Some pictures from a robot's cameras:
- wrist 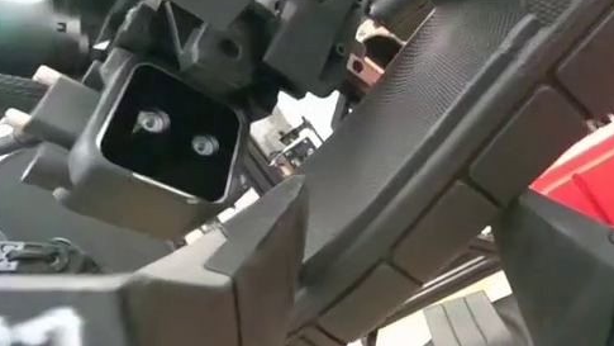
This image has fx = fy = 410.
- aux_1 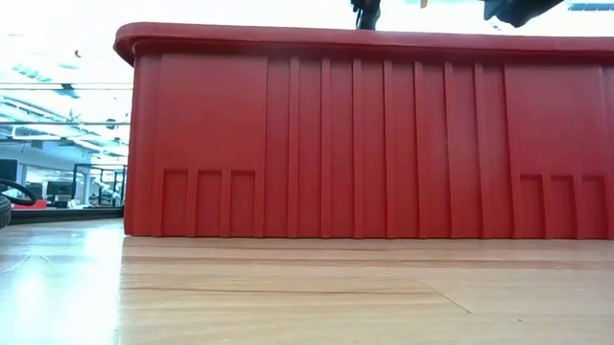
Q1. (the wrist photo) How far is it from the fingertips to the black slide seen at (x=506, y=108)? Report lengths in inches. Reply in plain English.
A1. The fingertips are 1.6 inches from the black slide seen at (x=506, y=108).

